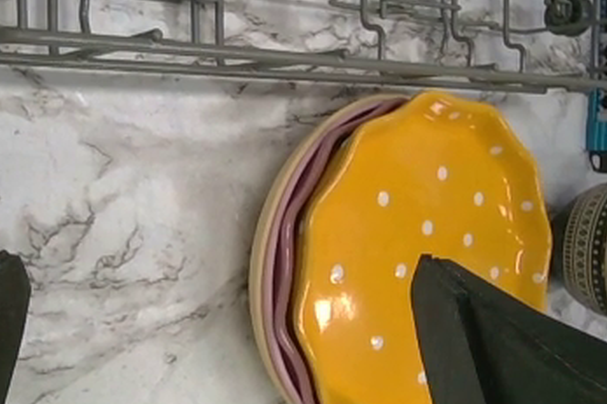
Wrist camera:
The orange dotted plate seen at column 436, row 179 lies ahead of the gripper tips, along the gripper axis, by 0.169 metres.
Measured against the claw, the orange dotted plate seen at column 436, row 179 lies right.
